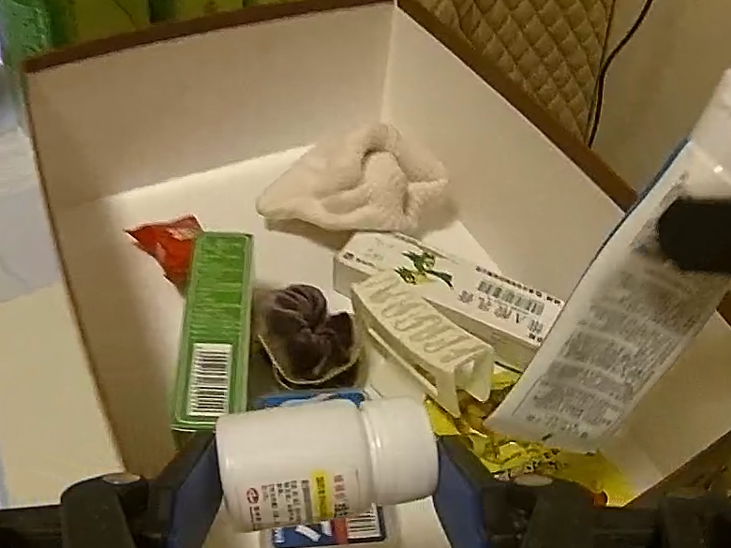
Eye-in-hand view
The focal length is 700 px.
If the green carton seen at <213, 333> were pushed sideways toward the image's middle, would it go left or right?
Right.
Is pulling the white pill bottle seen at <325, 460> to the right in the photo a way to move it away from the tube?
No.
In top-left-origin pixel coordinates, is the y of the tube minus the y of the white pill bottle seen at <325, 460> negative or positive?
Negative.
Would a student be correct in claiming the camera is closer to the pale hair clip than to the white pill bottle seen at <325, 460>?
No.
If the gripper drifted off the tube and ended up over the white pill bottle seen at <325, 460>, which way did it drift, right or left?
Left.
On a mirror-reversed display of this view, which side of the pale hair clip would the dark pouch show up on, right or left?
Right.
